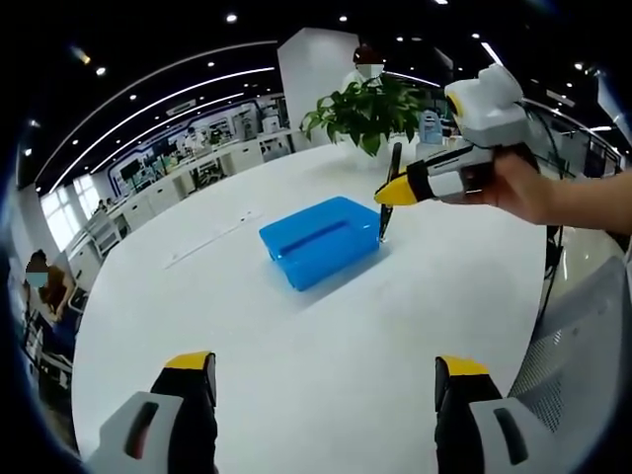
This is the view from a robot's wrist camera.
Operator: Camera distance of the surface at (227,197)? In cm, please. Format: JSON
Robot: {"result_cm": 65.2}
Operator: From this vantage point, how far off is the surface at (277,100)? In cm, please. Format: JSON
Robot: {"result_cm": 397.0}
Operator: Is the surface at (360,124) nearer the camera than the surface at (398,400), or is it the reverse? Format: JSON
Robot: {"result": "surface at (398,400)"}
